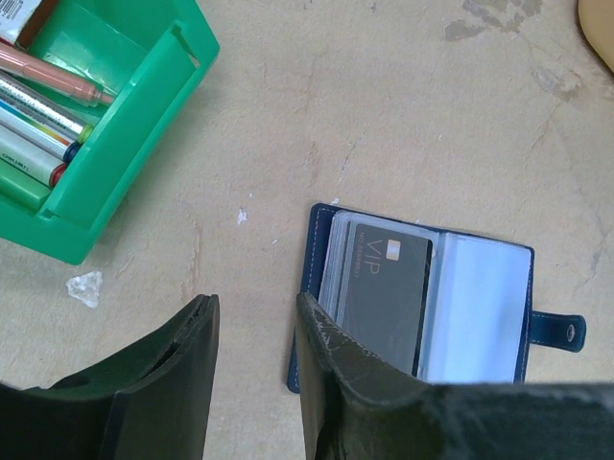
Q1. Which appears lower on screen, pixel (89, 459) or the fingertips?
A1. pixel (89, 459)

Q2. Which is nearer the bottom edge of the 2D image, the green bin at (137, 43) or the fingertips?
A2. the fingertips

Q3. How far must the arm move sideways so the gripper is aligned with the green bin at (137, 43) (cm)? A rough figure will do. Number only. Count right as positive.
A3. -6

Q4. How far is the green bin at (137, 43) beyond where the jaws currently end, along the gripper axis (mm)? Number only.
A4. 130

